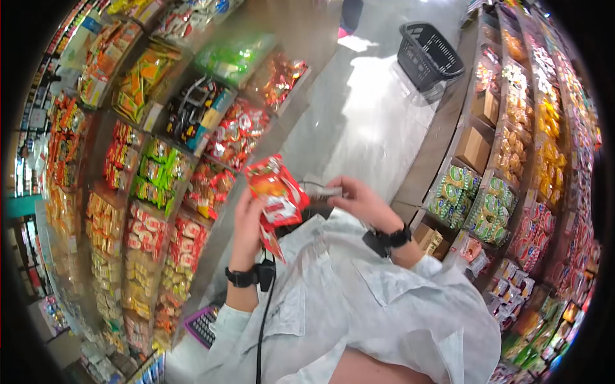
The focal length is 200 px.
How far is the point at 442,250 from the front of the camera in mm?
761

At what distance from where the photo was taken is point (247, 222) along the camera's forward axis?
13.01 inches

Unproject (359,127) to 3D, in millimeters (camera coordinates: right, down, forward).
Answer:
(381, -515, 1380)

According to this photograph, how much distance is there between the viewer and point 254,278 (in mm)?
368

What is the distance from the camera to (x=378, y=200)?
1.220 feet

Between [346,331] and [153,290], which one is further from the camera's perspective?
[153,290]

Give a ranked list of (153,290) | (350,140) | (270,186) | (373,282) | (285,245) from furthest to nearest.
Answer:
(350,140), (153,290), (285,245), (270,186), (373,282)

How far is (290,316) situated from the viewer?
0.26m

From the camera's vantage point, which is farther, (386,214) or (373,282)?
(386,214)

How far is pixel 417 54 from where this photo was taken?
100.2 cm

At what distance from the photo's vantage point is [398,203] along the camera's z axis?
4.356 ft

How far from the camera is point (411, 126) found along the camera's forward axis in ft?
4.50

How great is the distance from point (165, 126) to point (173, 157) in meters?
0.15

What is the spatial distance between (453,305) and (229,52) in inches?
38.25

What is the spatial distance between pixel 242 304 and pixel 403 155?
1.49m

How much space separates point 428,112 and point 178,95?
1.75 m

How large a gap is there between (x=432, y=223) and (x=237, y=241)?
0.84 meters

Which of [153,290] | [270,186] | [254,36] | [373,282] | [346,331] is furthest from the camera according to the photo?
[153,290]

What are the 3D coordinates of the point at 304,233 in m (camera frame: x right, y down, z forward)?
(-0.012, 0.099, 0.516)

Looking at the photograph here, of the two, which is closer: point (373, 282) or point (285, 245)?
point (373, 282)

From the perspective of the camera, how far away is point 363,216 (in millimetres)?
371

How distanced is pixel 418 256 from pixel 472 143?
2.658 ft

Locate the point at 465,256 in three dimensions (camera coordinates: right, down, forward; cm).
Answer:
(62.6, 24.4, 57.9)
